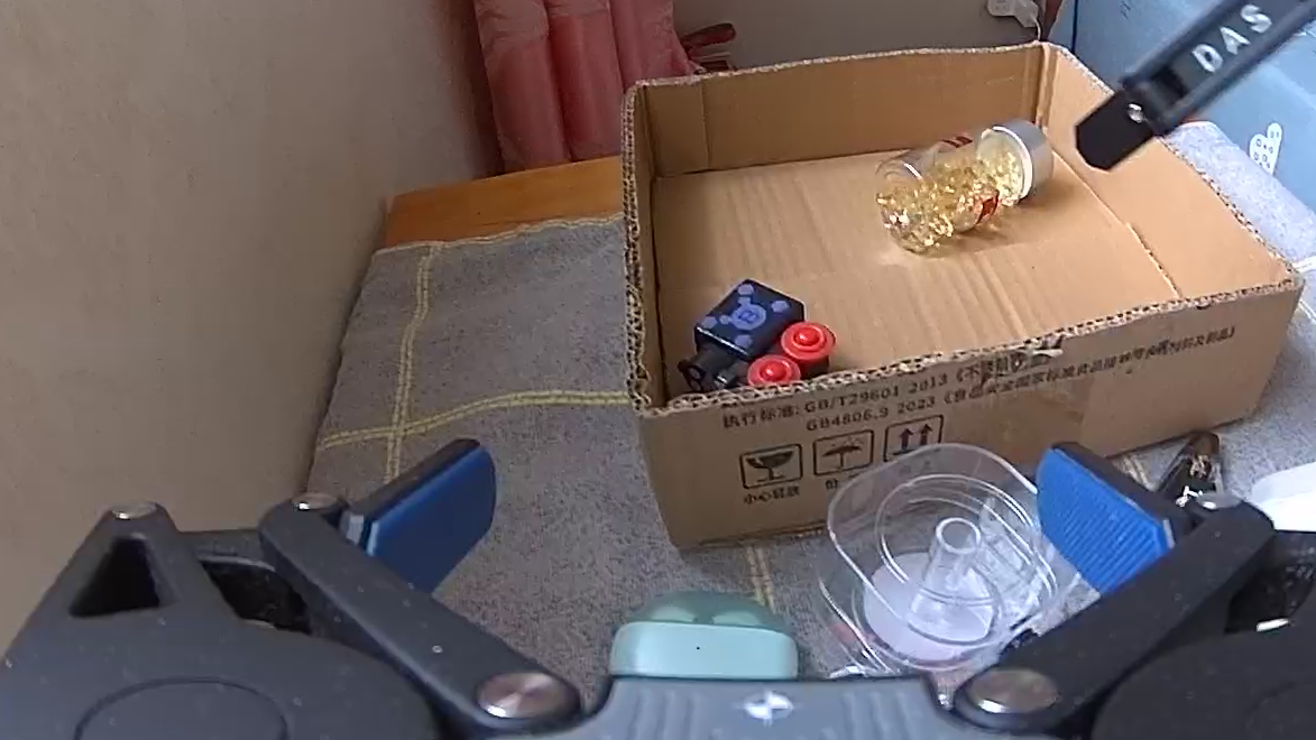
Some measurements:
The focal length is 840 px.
Which side of the image is free of the bottle at (941, 188), left or right? Left.
Which side of the image is free of the bottle at (941, 188), right or left? Left.
